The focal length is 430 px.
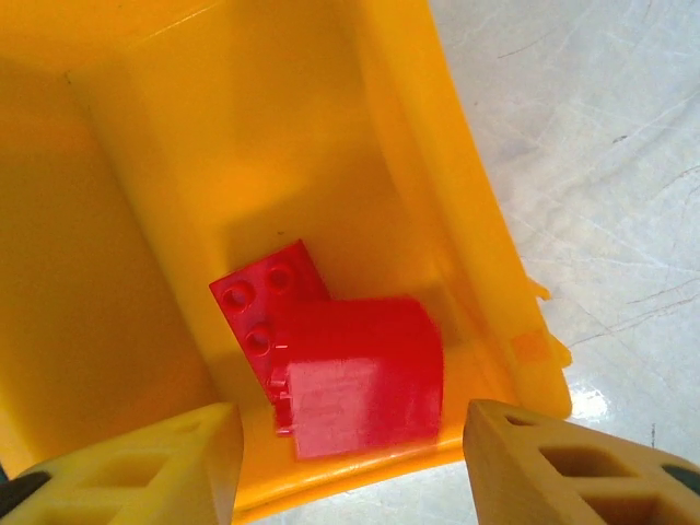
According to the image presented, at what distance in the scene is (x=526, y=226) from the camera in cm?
15.2

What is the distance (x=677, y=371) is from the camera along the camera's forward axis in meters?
0.159

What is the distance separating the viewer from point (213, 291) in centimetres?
14.1

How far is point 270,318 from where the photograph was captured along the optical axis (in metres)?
0.140

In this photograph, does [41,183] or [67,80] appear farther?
[67,80]

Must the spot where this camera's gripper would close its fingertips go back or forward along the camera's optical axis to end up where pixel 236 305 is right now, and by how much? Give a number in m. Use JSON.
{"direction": "forward", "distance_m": 0.048}

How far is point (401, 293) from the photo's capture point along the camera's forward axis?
0.160 m

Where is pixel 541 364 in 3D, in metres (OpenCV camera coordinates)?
(0.039, 0.020, 0.084)

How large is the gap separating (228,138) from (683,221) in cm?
16.2

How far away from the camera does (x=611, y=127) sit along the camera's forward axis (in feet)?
0.469

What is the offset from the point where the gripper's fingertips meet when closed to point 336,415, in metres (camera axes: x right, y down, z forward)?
(-0.004, 0.002, 0.012)

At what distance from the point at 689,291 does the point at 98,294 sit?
203 mm

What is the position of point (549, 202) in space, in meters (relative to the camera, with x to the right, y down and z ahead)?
(0.072, -0.021, 0.150)

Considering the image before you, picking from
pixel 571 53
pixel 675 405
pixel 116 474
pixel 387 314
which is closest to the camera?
pixel 116 474

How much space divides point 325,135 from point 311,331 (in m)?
0.075

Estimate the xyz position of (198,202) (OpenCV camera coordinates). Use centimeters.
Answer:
(-5.4, -2.3, 15.9)

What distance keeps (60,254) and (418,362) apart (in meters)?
0.109

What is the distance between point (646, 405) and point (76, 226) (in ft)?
0.702

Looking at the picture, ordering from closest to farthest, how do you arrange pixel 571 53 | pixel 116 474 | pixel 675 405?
1. pixel 116 474
2. pixel 571 53
3. pixel 675 405

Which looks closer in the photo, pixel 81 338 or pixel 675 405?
pixel 81 338

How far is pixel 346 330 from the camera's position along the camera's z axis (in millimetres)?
109

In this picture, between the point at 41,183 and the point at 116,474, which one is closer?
the point at 116,474

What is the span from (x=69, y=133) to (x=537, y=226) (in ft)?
0.543

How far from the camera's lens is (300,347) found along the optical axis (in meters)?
0.105

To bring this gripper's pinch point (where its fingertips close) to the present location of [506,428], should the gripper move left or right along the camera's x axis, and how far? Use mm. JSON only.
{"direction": "right", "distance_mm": 27}

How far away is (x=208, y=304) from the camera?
6.59 inches

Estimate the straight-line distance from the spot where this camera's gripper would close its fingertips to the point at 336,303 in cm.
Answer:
3.9
